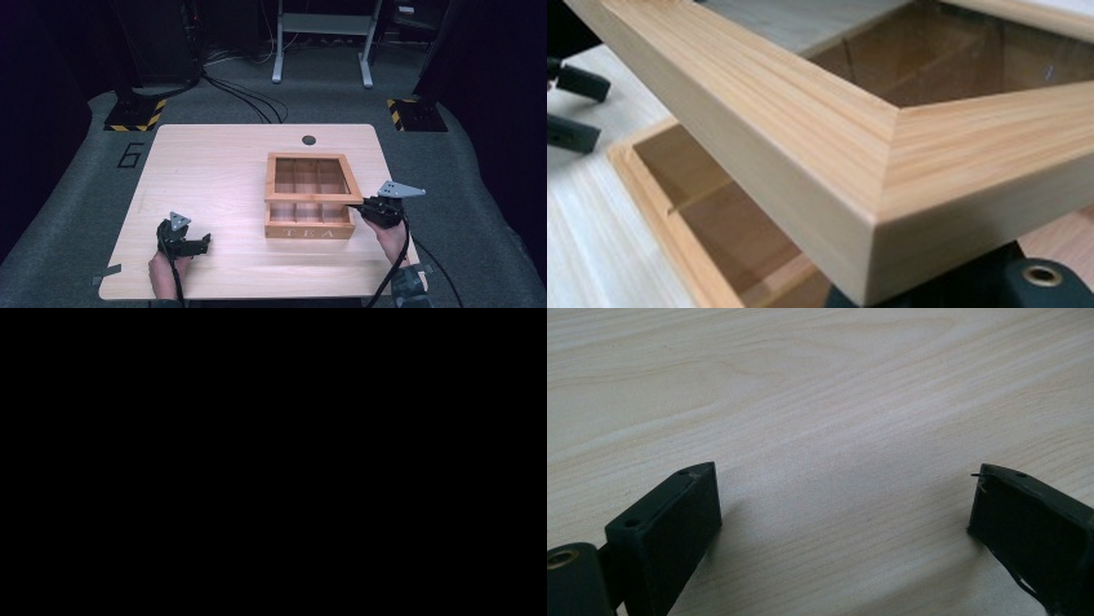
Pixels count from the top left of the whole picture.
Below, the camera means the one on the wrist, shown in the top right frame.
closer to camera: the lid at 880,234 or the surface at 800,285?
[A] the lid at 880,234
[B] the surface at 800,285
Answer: [A] the lid at 880,234
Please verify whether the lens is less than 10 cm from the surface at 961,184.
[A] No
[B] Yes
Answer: [B] Yes
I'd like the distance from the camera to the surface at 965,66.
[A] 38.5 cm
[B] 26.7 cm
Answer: [B] 26.7 cm
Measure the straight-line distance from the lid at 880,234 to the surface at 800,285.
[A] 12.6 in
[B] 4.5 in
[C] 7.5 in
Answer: [B] 4.5 in
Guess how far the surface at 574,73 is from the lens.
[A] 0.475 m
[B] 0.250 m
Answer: [A] 0.475 m
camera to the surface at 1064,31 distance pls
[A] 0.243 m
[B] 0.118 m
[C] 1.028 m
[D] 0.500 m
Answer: [A] 0.243 m
